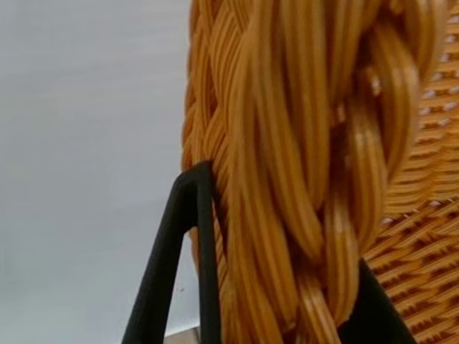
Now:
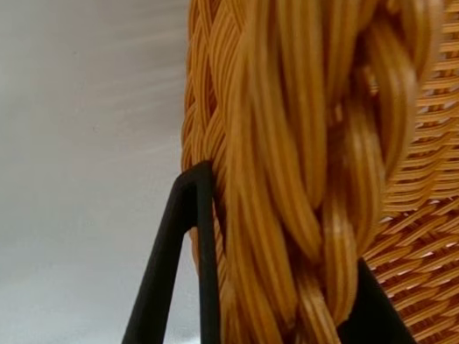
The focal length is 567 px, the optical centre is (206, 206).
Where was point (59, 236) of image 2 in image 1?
[157, 71]
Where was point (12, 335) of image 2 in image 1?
[104, 169]
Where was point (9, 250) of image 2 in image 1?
[115, 76]
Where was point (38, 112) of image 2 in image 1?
out of view
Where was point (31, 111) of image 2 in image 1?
out of view
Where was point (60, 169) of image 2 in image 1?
[168, 3]
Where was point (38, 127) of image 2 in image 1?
out of view
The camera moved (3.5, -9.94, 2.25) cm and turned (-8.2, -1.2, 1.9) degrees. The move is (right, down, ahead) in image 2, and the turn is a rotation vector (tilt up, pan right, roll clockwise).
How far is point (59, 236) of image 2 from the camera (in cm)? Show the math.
Same point in image 1: (157, 71)
Lens distortion: small
Corrected for the turn = (157, 71) rotated by (8.2, 1.2, -1.9) degrees = (161, -16)
Shift in y = -16 − 236 = -252 px
Pixels from centre = -16 − 206 = -222 px
Depth = (focal length × move down − pixels from centre × move ahead) / shift = (567 × (-9.94) − (-222) × 2.25) / (-252) = (-5635.98 − (-499.5)) / (-252) = -5136.48 / (-252) = 20.4 cm
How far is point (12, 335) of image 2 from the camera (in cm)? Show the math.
Same point in image 1: (104, 169)
Lens distortion: small
Corrected for the turn = (104, 169) rotated by (8.2, 1.2, -1.9) degrees = (112, 90)
Shift in y = 90 − 335 = -245 px
Pixels from centre = 90 − 206 = -116 px
Depth = (focal length × move down − pixels from centre × move ahead) / shift = (567 × (-9.94) − (-116) × 2.25) / (-245) = (-5635.98 − (-261)) / (-245) = -5374.98 / (-245) = 21.9 cm
